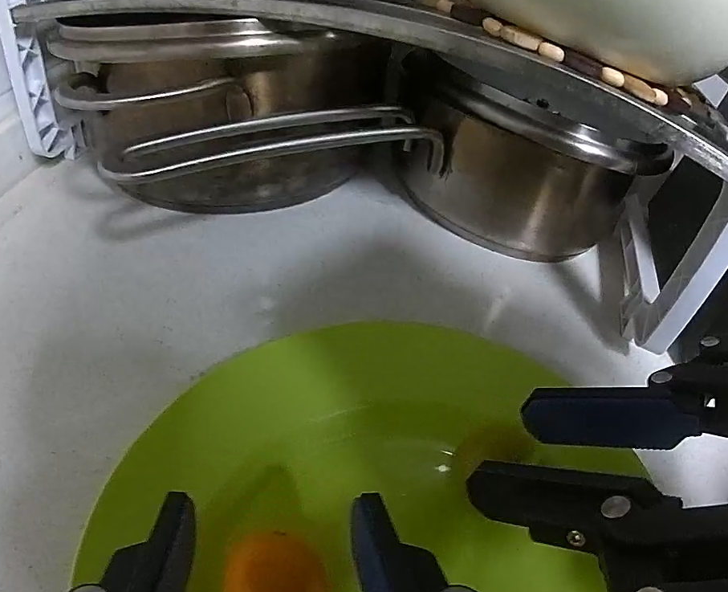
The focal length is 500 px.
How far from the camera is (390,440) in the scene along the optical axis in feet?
0.596

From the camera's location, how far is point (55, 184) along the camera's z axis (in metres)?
0.279

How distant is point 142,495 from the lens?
0.450ft

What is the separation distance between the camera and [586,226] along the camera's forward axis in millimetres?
274

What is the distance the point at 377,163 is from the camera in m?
0.335

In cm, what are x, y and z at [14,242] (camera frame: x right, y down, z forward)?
(-20.1, -4.0, 23.6)

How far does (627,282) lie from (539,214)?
7.9 cm

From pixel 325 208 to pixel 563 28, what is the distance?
6.73 inches

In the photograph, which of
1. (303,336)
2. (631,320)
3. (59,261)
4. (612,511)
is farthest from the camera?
(631,320)

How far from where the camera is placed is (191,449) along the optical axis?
0.154 metres

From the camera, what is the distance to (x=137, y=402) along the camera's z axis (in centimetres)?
18.1

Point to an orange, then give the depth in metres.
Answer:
(277, 589), 0.114 metres

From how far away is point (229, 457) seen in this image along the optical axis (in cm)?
15.9

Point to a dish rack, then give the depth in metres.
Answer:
[359, 13], 0.175 metres

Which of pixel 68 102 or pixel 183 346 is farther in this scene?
pixel 183 346

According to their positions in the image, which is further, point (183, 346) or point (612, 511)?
point (183, 346)

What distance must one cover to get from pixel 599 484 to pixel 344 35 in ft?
0.679

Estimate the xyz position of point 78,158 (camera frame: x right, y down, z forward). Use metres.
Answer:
(-0.197, -0.107, 0.303)

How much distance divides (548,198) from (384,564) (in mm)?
220
